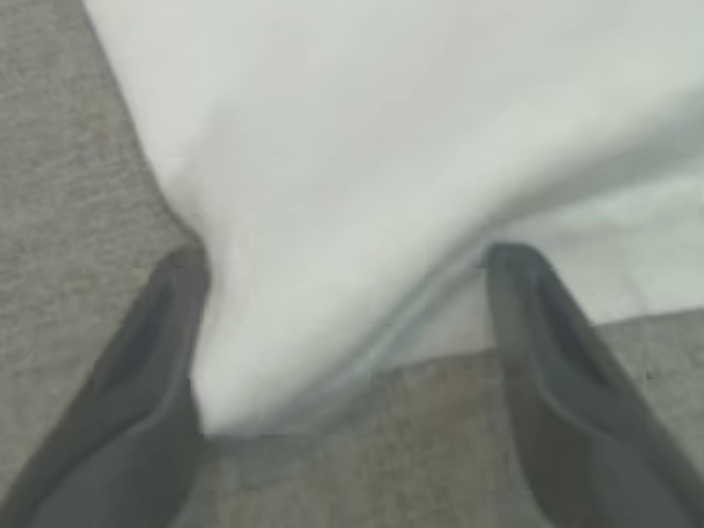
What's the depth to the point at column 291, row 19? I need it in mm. It's 117 mm away.
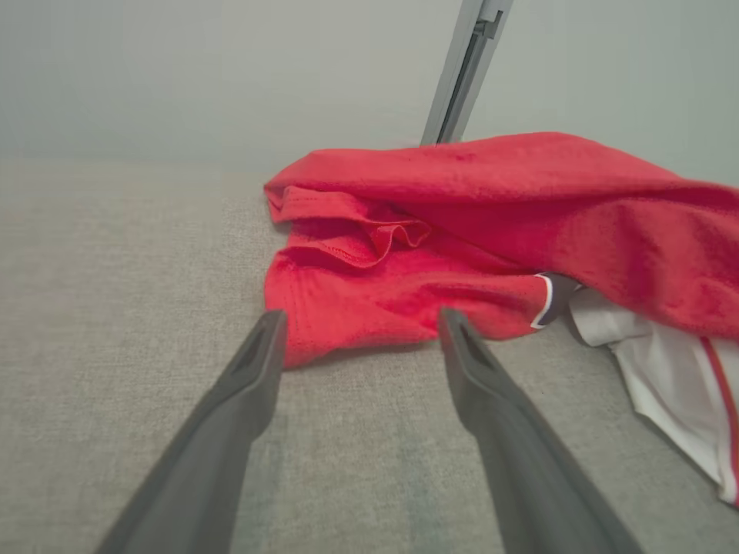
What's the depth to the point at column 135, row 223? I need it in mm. It's 205 mm away.
